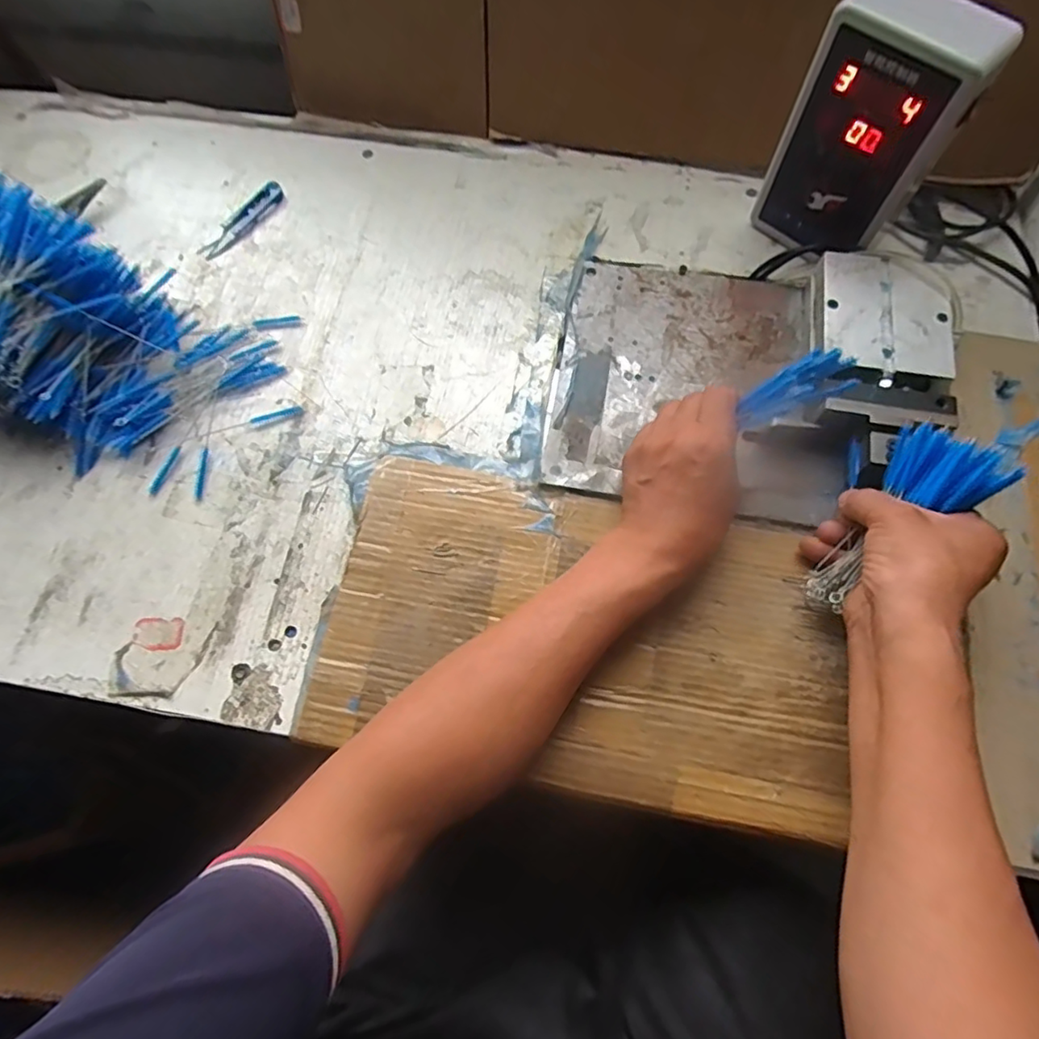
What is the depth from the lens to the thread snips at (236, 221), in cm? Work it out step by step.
Edge pixels: (204, 257), (281, 187)
Real size across the view ≈ 10.1 cm
Size in pixels = √((281 - 204)² + (257 - 187)²) = 104 px
Focal length ≈ 570 px
Distance = focal length × real size / size in pixels = 570 × 10.1 / 104 = 55.4 cm
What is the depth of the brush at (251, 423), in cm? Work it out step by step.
Edge pixels: (205, 431), (304, 411)
Real size across the view ≈ 8.4 cm
Size in pixels = √((304 - 205)² + (431 - 411)²) = 101 px
Distance = focal length × real size / size in pixels = 570 × 8.4 / 101 = 47.4 cm
